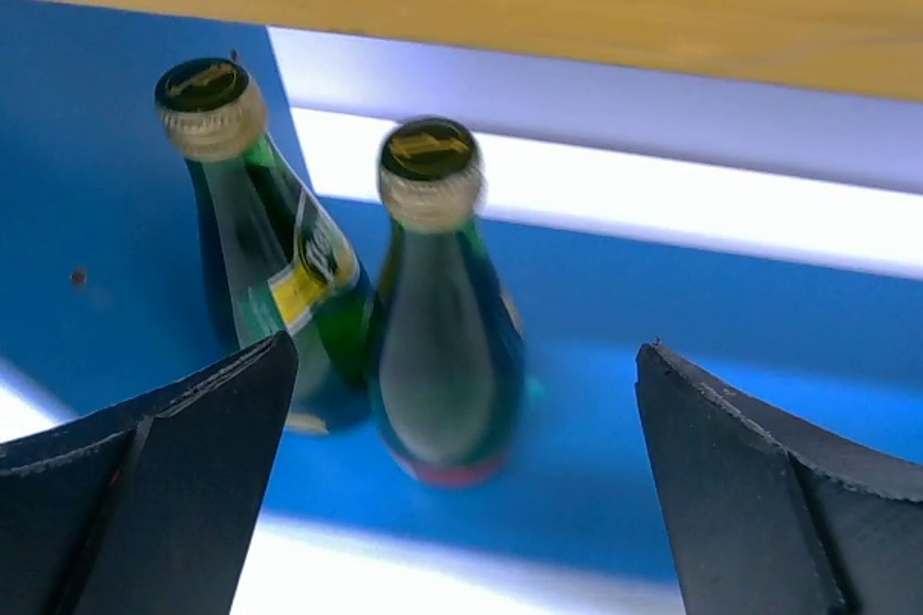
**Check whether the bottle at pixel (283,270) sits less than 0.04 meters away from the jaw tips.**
No.

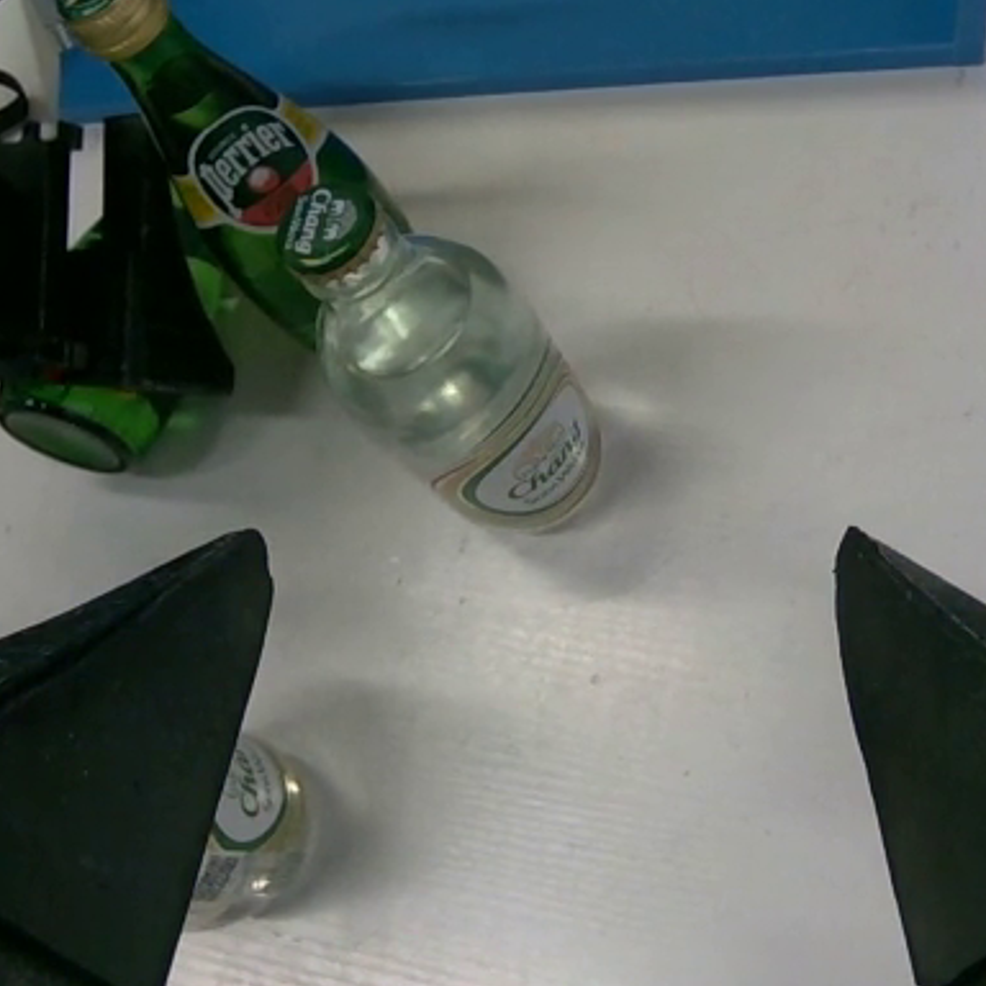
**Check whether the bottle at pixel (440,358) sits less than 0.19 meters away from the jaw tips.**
Yes.

